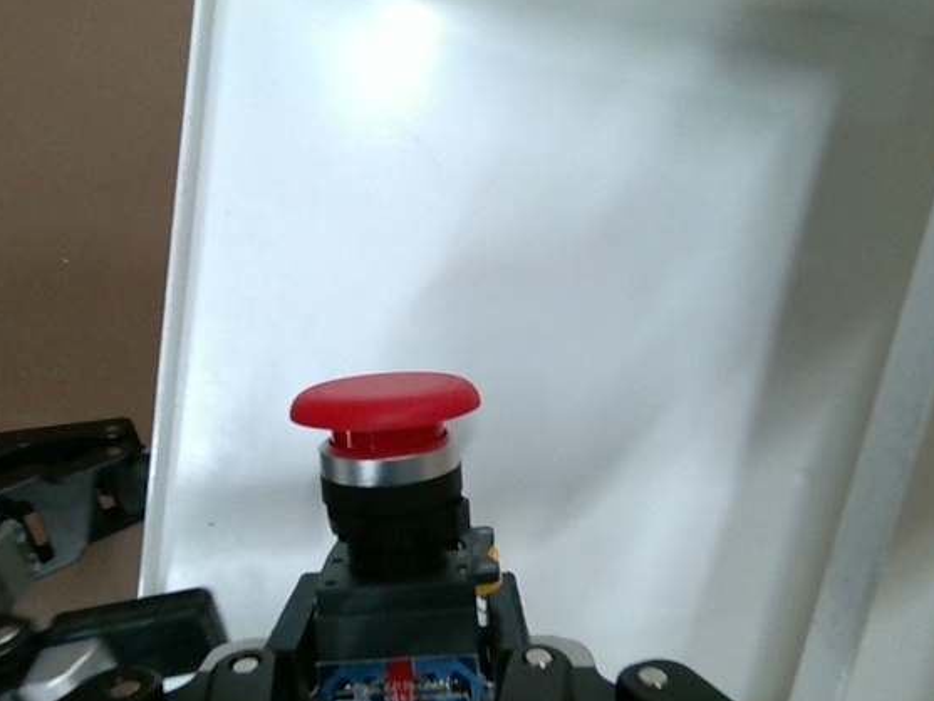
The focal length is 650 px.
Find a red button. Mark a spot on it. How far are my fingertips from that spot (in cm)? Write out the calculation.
Where the fingertips would meet: at (407, 606), depth ≈ 16.4 cm
Red button: at (381, 416), depth ≈ 13.0 cm
Forward = object depth - fingertip depth = 13.0 - 16.4 = -3.4 cm
Right of the fingertips ≈ -0.3 cm
Down from the fingertips ≈ -5.0 cm
Distance = √(forward² + right² + down²) = √((-3.4)² + (-0.3)² + (-5.0)²) = 6.1 cm
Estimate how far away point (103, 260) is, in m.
0.329
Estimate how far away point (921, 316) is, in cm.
20.6
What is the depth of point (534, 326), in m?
0.220
